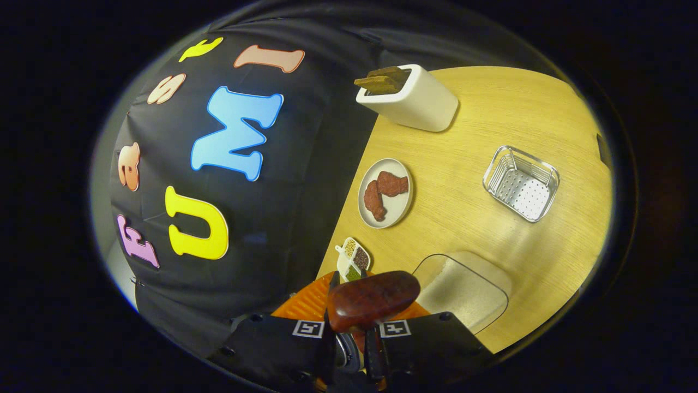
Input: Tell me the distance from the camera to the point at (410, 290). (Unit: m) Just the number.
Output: 0.063
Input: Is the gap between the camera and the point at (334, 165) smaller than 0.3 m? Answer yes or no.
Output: no
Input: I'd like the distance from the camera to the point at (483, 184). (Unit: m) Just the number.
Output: 0.252
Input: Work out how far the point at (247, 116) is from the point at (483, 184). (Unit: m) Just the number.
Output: 0.717
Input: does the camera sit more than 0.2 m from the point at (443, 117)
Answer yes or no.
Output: yes
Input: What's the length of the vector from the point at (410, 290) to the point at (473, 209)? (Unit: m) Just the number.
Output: 0.293
